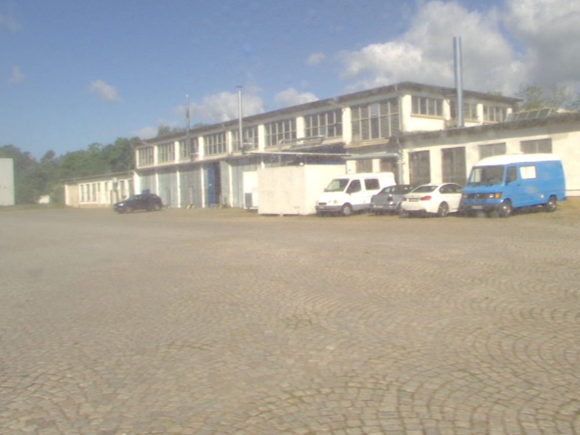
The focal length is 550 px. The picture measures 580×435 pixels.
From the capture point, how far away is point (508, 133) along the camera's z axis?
2754cm

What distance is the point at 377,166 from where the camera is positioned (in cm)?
3545

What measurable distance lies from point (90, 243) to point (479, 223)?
12.8 meters

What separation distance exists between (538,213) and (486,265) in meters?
15.4

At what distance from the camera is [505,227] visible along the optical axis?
55.8ft

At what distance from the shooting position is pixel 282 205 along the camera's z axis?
3115 cm

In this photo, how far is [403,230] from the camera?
667 inches

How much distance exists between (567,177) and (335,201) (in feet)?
36.1

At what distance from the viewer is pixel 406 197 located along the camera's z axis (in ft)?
78.3

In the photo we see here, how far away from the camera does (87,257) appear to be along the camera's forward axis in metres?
13.0

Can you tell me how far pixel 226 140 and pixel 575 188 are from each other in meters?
31.5

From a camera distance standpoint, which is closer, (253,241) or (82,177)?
(253,241)

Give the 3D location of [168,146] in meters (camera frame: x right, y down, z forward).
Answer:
(-14.73, -8.25, 67.07)

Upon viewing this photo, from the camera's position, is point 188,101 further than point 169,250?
Yes

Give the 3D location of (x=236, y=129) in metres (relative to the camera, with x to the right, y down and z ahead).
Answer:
(-4.65, -7.46, 48.26)

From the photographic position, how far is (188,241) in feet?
54.5

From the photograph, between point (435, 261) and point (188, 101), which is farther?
point (188, 101)

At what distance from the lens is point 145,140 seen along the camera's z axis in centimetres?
6205

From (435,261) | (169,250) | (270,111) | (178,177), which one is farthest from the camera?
(178,177)

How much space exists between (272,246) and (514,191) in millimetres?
12100

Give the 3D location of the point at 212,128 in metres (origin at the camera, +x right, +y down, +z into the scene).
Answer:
(-7.13, -7.91, 51.12)

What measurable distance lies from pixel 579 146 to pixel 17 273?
2355 cm

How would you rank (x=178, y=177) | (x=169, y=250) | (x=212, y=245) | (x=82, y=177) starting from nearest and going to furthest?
(x=169, y=250)
(x=212, y=245)
(x=178, y=177)
(x=82, y=177)
